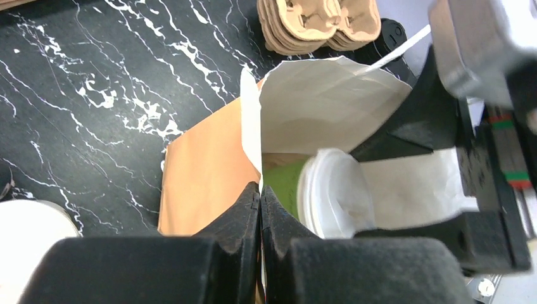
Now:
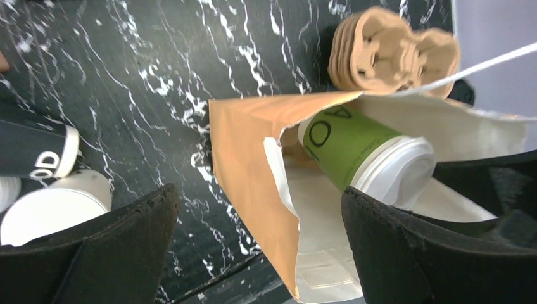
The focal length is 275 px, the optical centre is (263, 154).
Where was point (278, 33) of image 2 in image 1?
[205, 22]
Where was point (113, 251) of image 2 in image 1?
on the gripper
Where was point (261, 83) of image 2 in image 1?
[206, 72]
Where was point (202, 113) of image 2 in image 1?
[157, 116]
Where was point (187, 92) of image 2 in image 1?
[134, 98]
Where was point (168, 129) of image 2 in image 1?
[126, 142]
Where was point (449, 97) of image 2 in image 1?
[381, 35]
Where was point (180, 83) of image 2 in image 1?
[124, 92]
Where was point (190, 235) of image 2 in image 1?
hidden
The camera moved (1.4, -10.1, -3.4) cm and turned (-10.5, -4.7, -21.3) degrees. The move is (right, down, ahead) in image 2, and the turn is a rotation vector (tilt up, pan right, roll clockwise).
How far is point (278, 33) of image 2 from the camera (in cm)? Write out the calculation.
Same point in image 1: (205, 22)
Lens distortion: small
Corrected for the turn = (205, 22) rotated by (10.5, 4.7, 21.3) degrees = (290, -54)
Shift in y = -54 - 33 = -87 px
Pixels from centre = -54 - 154 = -208 px
Depth = (focal length · move down - pixels from centre · move ahead) / shift = (275 · (-10.1) - (-208) · (-3.4)) / (-87) = (-2777.5 - 707.2) / (-87) = -3484.7 / (-87) = 40.1 cm
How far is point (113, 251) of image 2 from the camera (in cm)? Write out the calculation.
Same point in image 1: it moves with the camera, so can't triangulate
Estimated depth ≈ 8.3 cm
